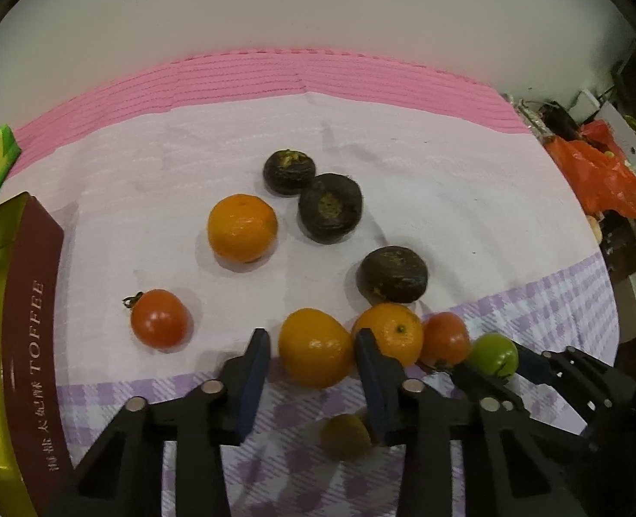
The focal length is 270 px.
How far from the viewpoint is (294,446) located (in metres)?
0.112

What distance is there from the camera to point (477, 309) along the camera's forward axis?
6.61 inches

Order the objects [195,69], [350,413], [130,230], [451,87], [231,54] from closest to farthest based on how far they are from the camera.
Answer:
[350,413], [130,230], [195,69], [231,54], [451,87]

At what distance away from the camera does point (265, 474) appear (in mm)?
101

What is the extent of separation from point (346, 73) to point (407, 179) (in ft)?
0.676

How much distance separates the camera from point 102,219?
0.148 metres

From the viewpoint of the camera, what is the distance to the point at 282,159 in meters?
0.171

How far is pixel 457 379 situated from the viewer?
0.440 ft

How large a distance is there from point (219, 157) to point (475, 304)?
225 mm

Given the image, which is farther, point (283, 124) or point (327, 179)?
point (283, 124)

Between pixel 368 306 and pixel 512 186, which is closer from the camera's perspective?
pixel 368 306

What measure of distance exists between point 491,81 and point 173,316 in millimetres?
691

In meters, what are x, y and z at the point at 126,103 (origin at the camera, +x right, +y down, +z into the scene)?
(-0.222, -0.184, 0.211)

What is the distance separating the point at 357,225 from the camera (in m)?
0.180

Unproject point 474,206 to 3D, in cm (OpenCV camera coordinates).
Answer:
(14.9, -5.0, 21.9)

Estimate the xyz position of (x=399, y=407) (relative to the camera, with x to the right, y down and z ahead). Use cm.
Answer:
(2.4, 4.3, 6.7)

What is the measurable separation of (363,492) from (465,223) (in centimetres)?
21.6

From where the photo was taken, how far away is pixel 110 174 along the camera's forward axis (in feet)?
0.543

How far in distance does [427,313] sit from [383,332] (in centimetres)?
5.2

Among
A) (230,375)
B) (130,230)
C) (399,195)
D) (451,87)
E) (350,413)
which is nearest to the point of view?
(230,375)

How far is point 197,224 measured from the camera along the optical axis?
16.1cm

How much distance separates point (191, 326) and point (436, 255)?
6.64 inches

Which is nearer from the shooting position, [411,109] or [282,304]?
[282,304]
